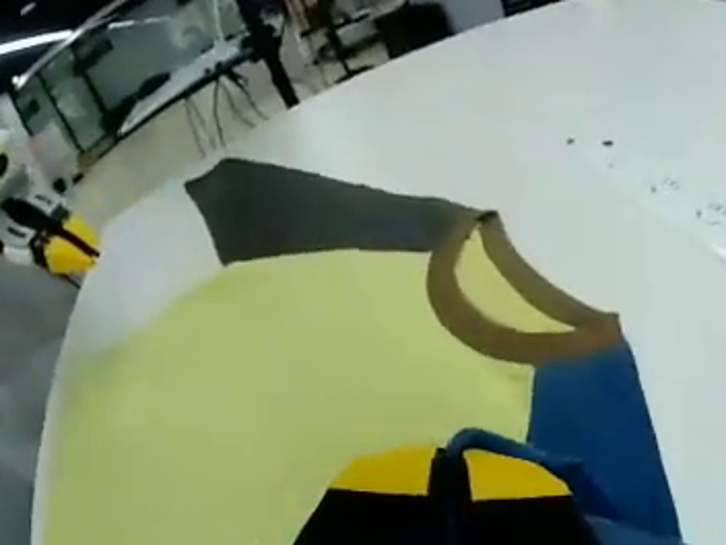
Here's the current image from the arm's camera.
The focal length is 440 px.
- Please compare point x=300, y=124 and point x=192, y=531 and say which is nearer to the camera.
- point x=192, y=531
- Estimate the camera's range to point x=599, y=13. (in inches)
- about 22.8 in
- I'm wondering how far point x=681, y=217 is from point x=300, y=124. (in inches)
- about 20.7 in
